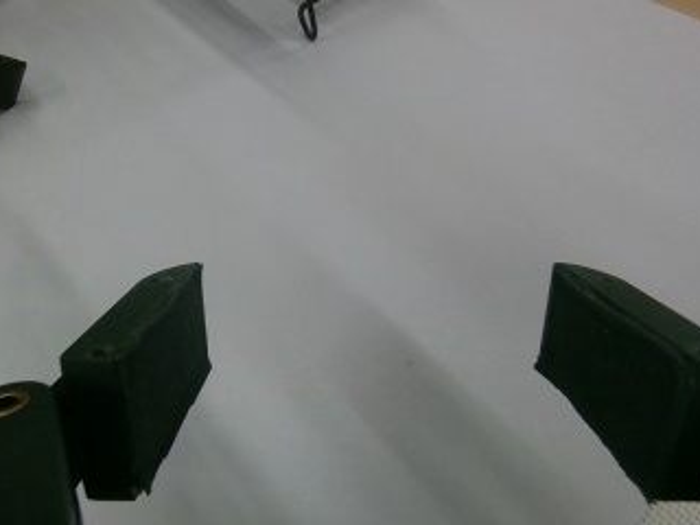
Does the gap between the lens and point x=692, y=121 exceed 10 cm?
yes
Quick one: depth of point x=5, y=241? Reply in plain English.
From the lens, point x=5, y=241 is about 17.6 cm away.
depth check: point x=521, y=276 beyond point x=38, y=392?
yes
